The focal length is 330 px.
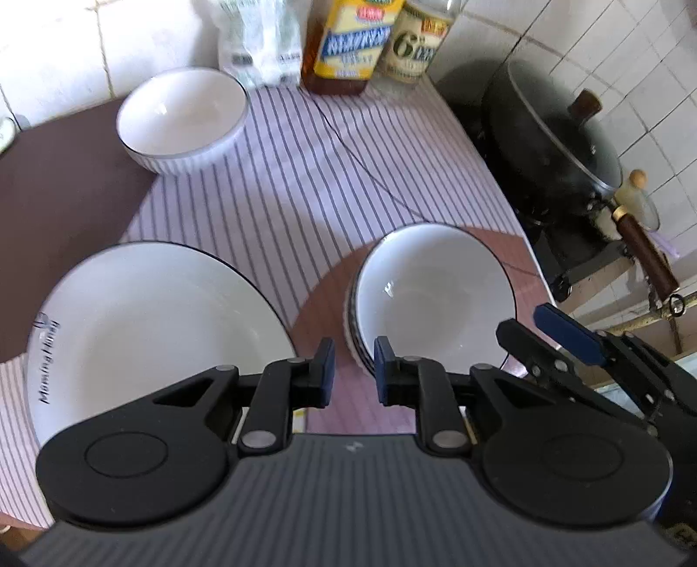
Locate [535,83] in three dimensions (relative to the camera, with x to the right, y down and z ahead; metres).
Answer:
(0.262, -0.269, 0.358)

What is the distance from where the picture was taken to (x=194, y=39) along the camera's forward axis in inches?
10.35

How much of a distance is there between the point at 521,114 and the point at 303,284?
329mm

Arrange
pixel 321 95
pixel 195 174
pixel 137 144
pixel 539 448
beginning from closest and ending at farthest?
pixel 539 448 → pixel 137 144 → pixel 195 174 → pixel 321 95

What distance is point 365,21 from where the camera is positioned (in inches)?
10.26

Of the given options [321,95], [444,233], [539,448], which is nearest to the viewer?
[539,448]

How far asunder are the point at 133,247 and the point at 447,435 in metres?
0.209

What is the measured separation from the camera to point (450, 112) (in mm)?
412

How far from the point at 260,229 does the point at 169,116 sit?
14.7 cm

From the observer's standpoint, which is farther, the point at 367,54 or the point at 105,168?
the point at 367,54

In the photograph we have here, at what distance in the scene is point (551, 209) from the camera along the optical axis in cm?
39.8

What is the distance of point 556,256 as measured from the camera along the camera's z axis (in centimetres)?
44.8

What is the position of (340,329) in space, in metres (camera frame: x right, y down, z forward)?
(-0.010, 0.047, 0.258)

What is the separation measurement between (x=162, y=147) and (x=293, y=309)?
0.188m

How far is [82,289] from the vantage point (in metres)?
0.165

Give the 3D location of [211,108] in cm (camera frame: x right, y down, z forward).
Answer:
(-13.3, -15.3, 26.2)

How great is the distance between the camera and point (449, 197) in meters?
0.348

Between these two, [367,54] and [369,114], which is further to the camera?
[369,114]

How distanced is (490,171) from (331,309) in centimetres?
31.2

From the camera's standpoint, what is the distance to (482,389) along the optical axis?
78 mm

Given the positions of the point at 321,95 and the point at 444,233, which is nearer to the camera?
the point at 444,233

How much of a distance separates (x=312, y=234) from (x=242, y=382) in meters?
0.202

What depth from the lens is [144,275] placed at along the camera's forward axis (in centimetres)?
19.0
